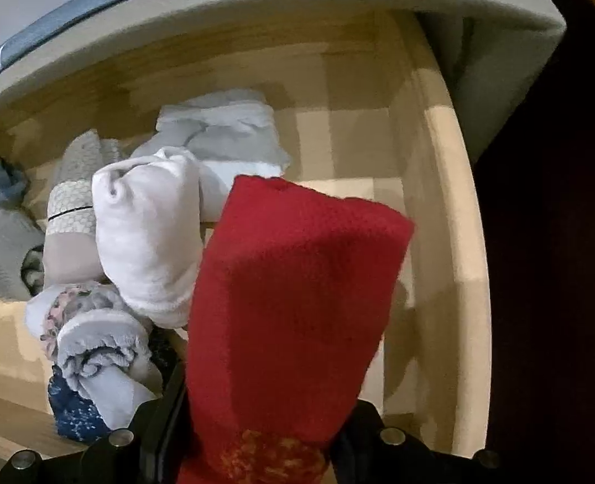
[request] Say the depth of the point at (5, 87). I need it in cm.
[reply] 9.7
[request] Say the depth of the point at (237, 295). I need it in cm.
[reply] 7.7
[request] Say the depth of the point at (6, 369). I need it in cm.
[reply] 20.3
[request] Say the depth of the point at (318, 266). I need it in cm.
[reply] 7.4
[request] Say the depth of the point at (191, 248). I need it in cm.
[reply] 17.0
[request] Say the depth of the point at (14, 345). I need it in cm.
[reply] 20.7
